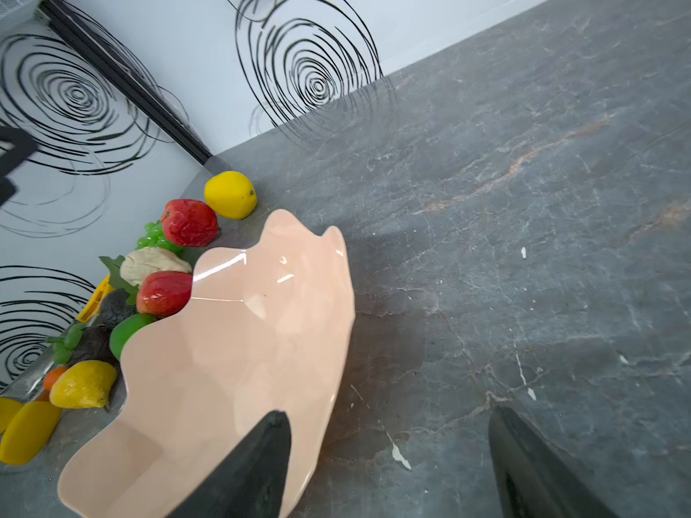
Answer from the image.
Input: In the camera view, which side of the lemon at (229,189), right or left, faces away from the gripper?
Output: Left
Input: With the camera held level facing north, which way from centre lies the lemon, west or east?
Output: West
